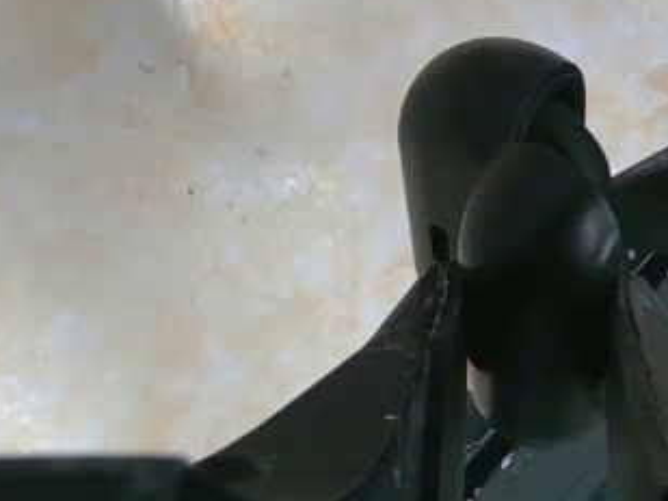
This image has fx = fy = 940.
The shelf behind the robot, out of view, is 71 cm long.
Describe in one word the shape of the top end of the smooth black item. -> Rounded
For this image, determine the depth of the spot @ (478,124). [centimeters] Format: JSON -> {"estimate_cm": 13.0}
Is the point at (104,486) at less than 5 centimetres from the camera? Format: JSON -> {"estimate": true}
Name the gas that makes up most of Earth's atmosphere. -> Nitrogen
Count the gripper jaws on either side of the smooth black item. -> There are two gripper jaws.
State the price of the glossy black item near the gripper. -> Can't tell from the photo
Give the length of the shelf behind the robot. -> 71 cm
